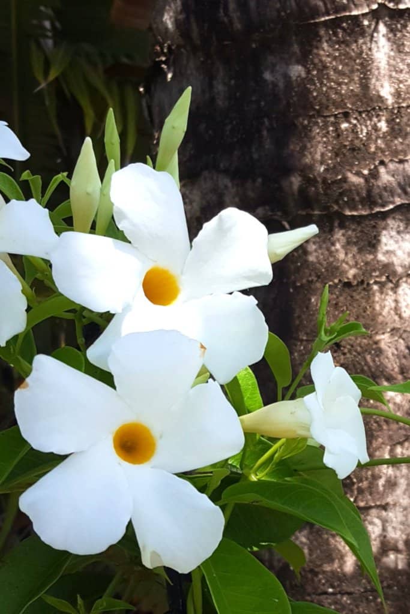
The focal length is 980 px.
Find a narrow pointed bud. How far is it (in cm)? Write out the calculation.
Position in the image: (85, 187)
Opposite edges: (81, 231), (87, 136)
Apparent size = sqrt((87 - 81)^2 + (231 - 136)^2) = 95 px
Actual size: about 3.7 cm
Distance from the camera = focal length * actual size / apparent size = 980 * 3.7 / 95 = 38.2 cm
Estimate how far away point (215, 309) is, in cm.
34.7
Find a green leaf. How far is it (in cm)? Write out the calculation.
Position in the image: (311, 512)
Opposite edges: (239, 482), (370, 544)
Apparent size = sqrt((370 - 239)^2 + (544 - 482)^2) = 145 px
Actual size: about 5.4 cm
Distance from the camera = focal length * actual size / apparent size = 980 * 5.4 / 145 = 36.5 cm
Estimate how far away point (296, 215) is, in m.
0.554
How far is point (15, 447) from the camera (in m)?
0.361
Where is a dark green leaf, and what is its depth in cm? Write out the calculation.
Position in the image: (260, 526)
Opposite edges: (226, 527), (302, 524)
Apparent size = sqrt((302 - 226)^2 + (527 - 524)^2) = 76 px
Actual size: about 3.2 cm
Distance from the camera = focal length * actual size / apparent size = 980 * 3.2 / 76 = 41.3 cm
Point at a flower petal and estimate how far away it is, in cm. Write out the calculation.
Position in the image: (66, 408)
Opposite edges: (15, 394), (127, 420)
Apparent size = sqrt((127 - 15)^2 + (420 - 394)^2) = 115 px
Actual size: about 3.7 cm
Distance from the camera = focal length * actual size / apparent size = 980 * 3.7 / 115 = 31.5 cm
